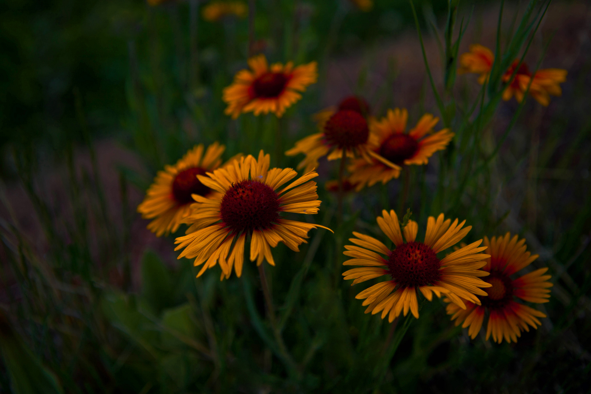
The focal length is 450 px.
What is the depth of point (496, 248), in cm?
20.3
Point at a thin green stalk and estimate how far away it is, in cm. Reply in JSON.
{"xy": [274, 323], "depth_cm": 21.6}
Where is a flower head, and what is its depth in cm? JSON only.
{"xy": [247, 214], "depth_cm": 18.9}
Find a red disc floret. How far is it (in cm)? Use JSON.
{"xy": [249, 206], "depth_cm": 18.8}
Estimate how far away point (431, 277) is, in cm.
18.0
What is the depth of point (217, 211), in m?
0.202
